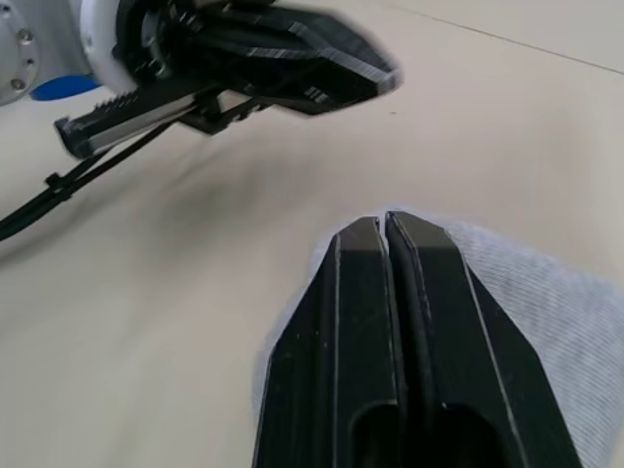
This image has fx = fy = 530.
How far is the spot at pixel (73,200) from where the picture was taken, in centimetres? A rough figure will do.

35

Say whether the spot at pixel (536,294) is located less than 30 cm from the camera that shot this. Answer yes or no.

yes

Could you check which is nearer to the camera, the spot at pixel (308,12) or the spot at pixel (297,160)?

spot at pixel (308,12)

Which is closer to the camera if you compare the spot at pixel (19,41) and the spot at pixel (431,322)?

spot at pixel (431,322)

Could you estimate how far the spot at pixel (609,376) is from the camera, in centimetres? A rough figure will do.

13

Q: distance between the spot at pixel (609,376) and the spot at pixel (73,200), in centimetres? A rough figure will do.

32

